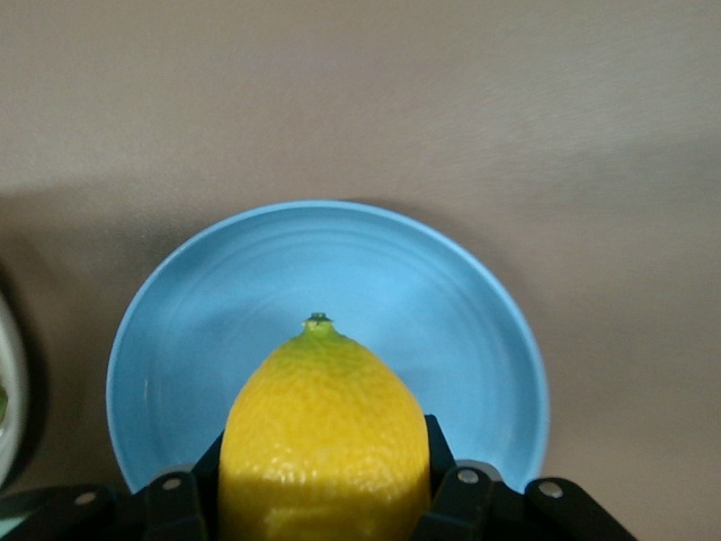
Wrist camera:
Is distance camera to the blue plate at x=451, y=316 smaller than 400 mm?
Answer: yes
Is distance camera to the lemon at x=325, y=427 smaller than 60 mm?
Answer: no
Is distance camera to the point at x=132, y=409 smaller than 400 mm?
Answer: yes
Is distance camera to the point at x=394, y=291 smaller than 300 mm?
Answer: yes
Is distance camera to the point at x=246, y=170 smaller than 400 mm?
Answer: yes
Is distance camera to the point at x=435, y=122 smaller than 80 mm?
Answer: no
